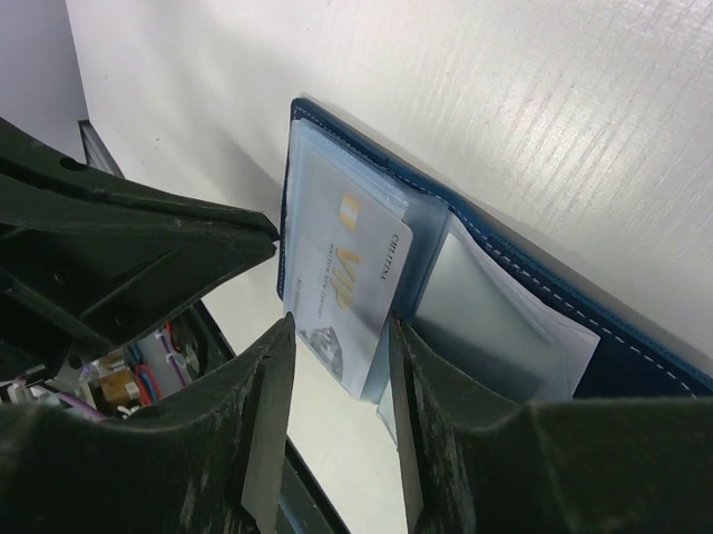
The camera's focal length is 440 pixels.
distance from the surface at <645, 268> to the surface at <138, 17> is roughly thirteen inches
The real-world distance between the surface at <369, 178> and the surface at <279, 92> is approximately three inches.
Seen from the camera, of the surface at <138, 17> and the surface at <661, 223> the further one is the surface at <138, 17>.
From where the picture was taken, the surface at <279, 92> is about seven inches away.
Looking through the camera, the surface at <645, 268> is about four inches away.
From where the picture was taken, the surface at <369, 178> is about five inches away.
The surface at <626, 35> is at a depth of three inches.
